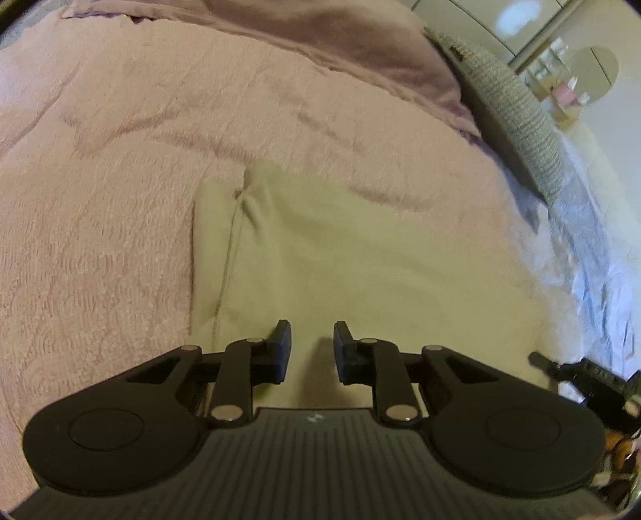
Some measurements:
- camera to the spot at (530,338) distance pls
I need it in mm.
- about 308 mm
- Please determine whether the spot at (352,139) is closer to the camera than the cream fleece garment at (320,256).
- no
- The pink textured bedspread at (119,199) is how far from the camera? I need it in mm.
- about 179 mm
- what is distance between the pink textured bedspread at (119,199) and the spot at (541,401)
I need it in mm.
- about 247 mm
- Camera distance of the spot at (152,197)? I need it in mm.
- about 192 mm
